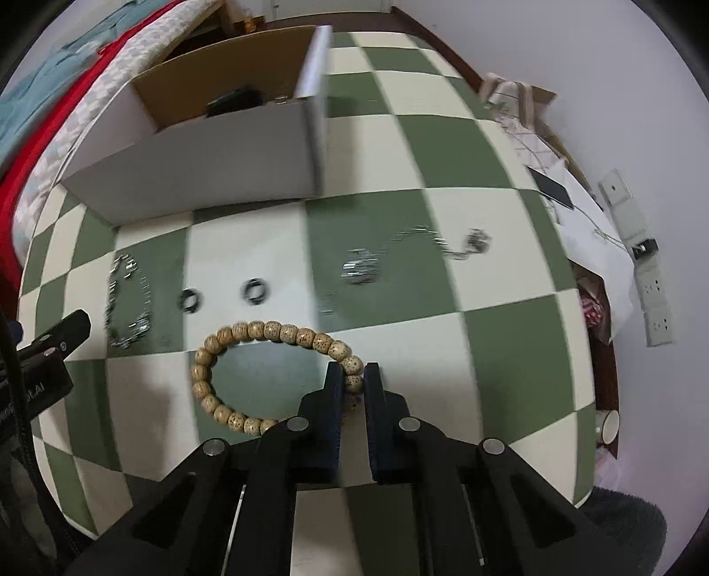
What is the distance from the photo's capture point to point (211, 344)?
0.128m

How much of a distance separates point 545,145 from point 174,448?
914mm

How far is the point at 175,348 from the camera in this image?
13.2 cm

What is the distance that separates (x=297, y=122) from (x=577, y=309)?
0.203 meters

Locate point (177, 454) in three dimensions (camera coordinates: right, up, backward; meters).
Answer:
(-0.101, -0.089, -0.115)

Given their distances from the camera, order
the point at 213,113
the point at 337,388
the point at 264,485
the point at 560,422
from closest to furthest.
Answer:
the point at 264,485, the point at 337,388, the point at 560,422, the point at 213,113

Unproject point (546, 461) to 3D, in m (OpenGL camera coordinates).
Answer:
(0.121, -0.101, -0.116)

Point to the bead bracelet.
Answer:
(248, 330)

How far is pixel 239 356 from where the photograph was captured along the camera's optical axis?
0.433 feet

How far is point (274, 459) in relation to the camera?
0.062 metres

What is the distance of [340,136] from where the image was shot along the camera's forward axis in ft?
0.565

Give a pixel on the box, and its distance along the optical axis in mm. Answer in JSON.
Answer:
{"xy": [200, 164], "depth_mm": 112}

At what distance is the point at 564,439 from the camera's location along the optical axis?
11.9 centimetres

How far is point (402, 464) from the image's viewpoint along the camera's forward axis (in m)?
0.067

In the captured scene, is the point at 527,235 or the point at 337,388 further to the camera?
the point at 527,235

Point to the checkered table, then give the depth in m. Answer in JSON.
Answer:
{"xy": [465, 177], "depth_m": 0.165}

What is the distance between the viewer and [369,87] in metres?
0.192

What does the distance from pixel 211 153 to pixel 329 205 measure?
0.246ft

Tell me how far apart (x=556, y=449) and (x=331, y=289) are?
0.175m
